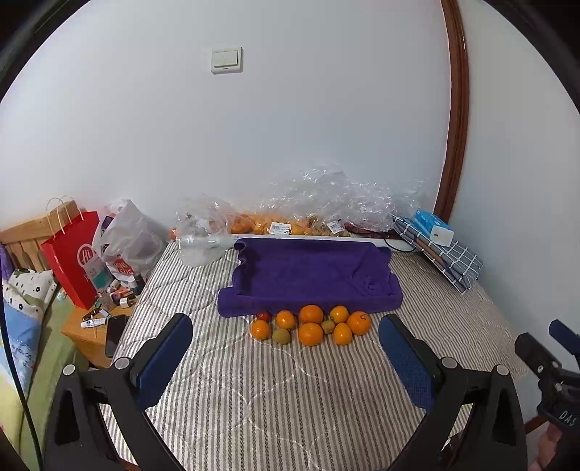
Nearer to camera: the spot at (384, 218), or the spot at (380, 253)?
The spot at (380, 253) is closer to the camera.
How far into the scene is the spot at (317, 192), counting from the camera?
66.2 cm or so.
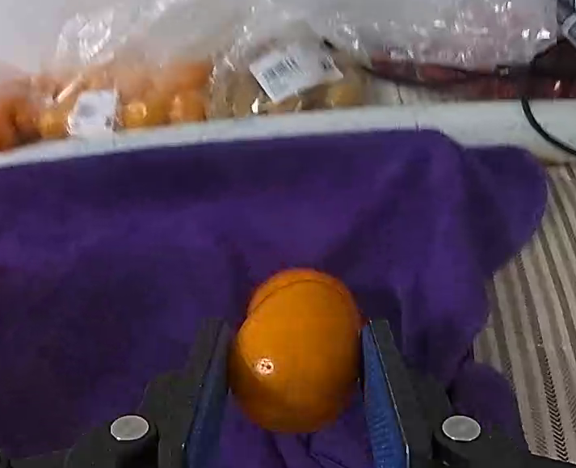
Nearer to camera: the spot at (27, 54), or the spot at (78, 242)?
The spot at (78, 242) is closer to the camera.
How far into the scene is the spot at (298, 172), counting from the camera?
25.5 cm or so.
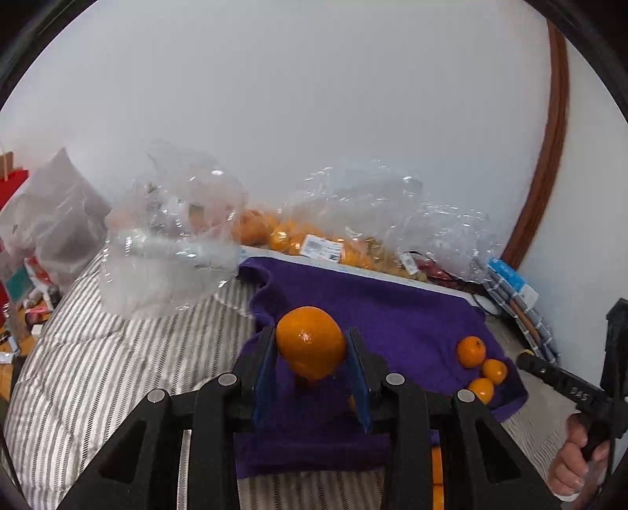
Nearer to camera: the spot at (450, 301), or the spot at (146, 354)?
The spot at (146, 354) is closer to the camera.
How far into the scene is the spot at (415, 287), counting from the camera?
32.3 cm or so.
